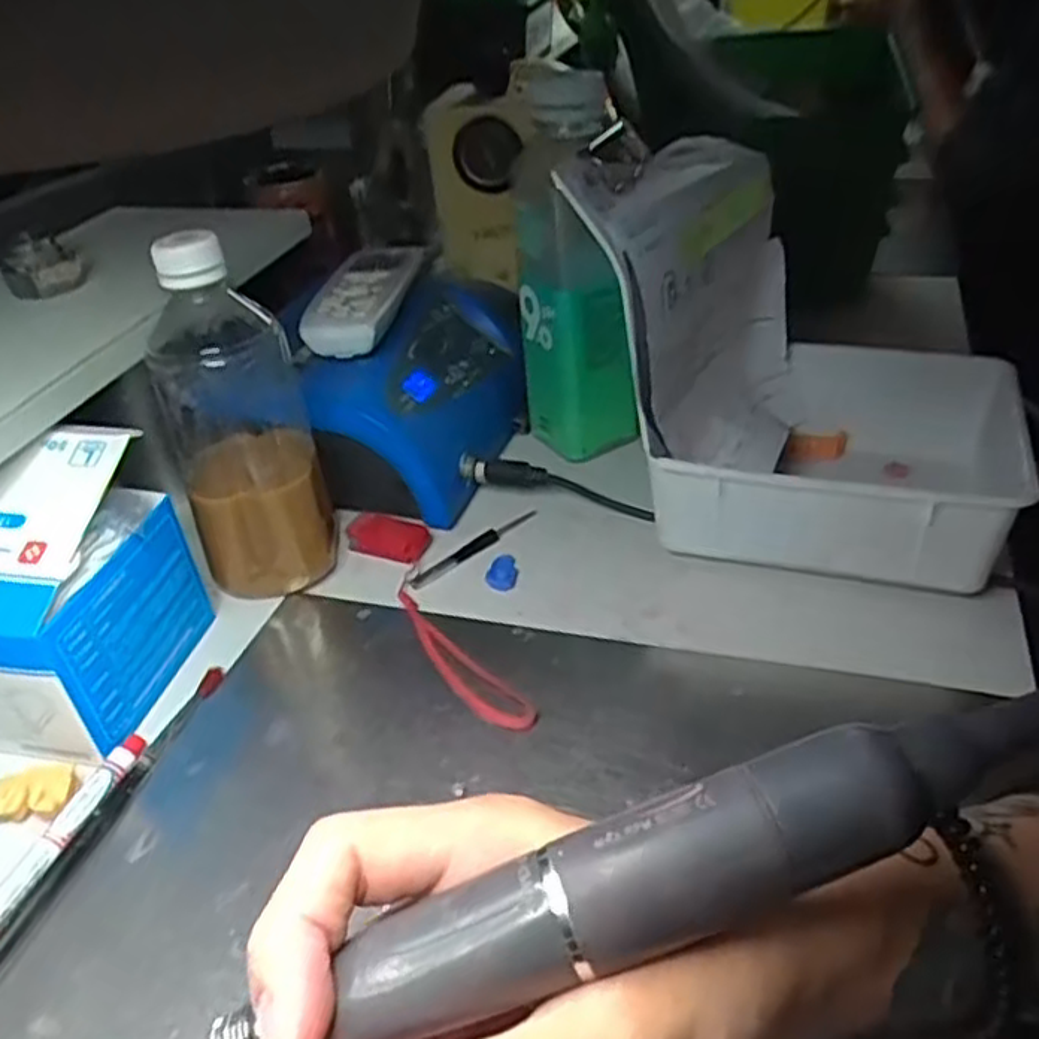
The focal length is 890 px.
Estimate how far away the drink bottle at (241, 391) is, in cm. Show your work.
Endpoints: (183, 230), (281, 597)
Actual span: about 19.2 cm
Span in the image = sqrt((281 - 183)^2 + (597 - 230)^2) = 380 px
Depth = focal length * actual span / span in the image = 890 * 19.2 / 380 = 45.0 cm
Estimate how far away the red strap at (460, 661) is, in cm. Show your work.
Endpoints: (399, 598), (535, 723)
Actual span: about 9.0 cm
Span in the image = sqrt((535 - 399)^2 + (723 - 598)^2) = 185 px
Depth = focal length * actual span / span in the image = 890 * 9.0 / 185 = 43.3 cm
